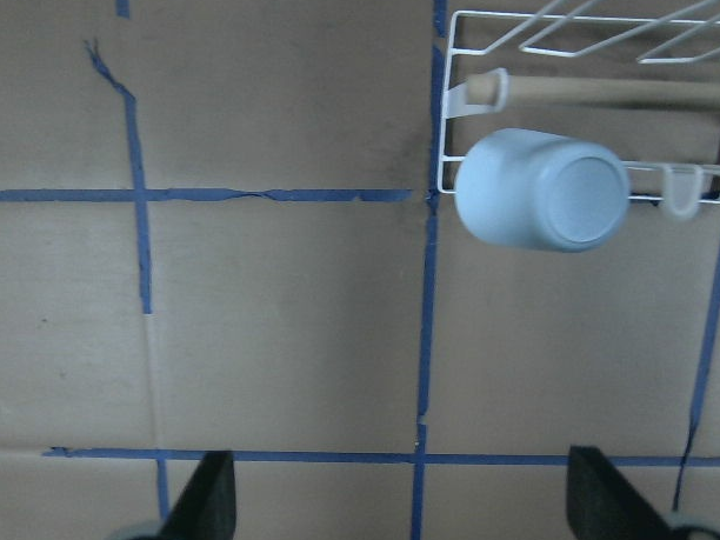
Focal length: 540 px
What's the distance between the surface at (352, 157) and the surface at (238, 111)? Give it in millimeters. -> 90 millimetres
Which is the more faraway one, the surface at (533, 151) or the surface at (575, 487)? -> The surface at (533, 151)
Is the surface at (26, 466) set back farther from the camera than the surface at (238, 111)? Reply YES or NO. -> YES
